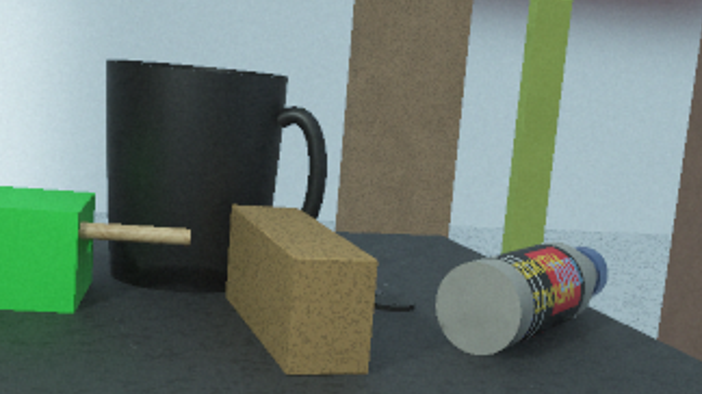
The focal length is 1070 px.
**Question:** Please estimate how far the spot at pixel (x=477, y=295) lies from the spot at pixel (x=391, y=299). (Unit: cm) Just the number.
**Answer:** 9.7

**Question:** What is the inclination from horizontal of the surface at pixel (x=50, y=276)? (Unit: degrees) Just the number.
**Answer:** 90

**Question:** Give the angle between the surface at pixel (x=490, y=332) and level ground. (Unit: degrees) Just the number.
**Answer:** 90

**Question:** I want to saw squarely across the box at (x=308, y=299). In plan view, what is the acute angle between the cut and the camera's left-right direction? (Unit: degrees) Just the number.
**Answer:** 17

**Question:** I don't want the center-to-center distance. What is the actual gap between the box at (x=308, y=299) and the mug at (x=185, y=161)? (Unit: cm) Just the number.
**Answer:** 0.9

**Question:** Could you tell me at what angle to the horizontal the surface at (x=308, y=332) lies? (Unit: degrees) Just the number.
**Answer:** 90

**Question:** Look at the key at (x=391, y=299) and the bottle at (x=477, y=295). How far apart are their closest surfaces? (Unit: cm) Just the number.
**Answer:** 4.3

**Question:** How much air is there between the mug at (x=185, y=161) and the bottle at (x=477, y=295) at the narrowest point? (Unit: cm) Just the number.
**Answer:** 10.1

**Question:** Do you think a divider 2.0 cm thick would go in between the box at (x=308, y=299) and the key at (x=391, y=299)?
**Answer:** yes

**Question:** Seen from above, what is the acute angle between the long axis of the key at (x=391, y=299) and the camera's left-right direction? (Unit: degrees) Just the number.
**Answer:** 73

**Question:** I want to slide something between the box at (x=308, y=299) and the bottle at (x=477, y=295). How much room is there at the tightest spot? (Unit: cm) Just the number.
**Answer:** 4.6

